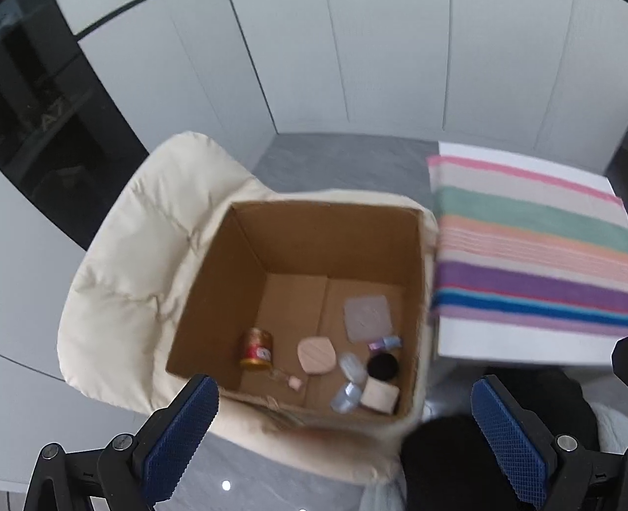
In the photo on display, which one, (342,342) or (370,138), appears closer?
(342,342)

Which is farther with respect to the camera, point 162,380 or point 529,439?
point 162,380

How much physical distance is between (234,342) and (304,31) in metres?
1.258

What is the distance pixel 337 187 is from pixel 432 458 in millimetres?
1152

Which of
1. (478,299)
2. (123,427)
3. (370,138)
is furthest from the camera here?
(370,138)

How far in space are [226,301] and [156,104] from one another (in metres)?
0.805

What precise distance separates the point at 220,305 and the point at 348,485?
27.03 inches

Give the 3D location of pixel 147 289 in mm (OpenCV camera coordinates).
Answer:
(-286, 50, 463)

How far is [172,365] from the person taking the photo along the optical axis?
1.118 ft

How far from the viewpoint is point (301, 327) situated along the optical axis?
21.92 inches

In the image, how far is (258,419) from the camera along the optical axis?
1.297 ft

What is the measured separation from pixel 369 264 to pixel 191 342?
0.325m

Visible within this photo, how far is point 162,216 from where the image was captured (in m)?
0.503

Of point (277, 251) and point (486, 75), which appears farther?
point (486, 75)

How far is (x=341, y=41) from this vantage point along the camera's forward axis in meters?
1.062

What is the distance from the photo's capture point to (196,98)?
1015mm

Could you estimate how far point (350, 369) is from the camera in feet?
1.582

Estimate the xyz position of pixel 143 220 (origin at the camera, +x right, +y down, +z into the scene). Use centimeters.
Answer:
(-29.7, -6.7, 46.9)

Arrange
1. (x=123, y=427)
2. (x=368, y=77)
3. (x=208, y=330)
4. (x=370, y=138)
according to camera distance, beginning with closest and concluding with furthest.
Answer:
(x=208, y=330) < (x=123, y=427) < (x=368, y=77) < (x=370, y=138)

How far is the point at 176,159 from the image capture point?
50.5 centimetres

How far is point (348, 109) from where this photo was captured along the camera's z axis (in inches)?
54.16

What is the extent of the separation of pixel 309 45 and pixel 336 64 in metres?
0.153

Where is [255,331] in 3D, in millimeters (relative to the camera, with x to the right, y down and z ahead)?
(-104, 131, 518)
